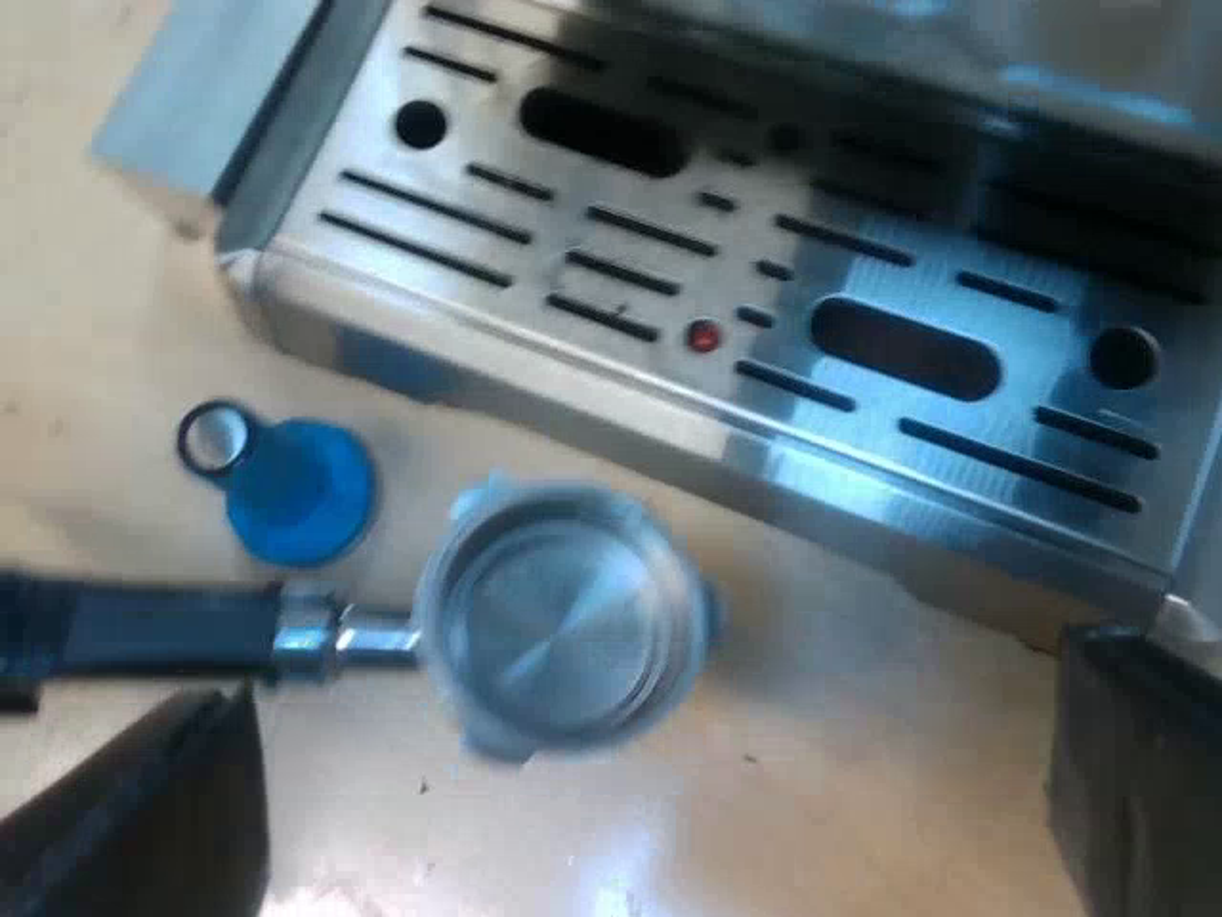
Input: Which is closer: the machine, the holder? Tell me briefly.
Output: The nearer one is the holder.
Input: The tamper width? Tell me briefly.
Output: Close to 4.9 cm.
Input: If I drew a straight line from the tamper at [294, 478] to the machine at [764, 327], how long would it be? Tell me briefly.
Output: approx 15.1 cm
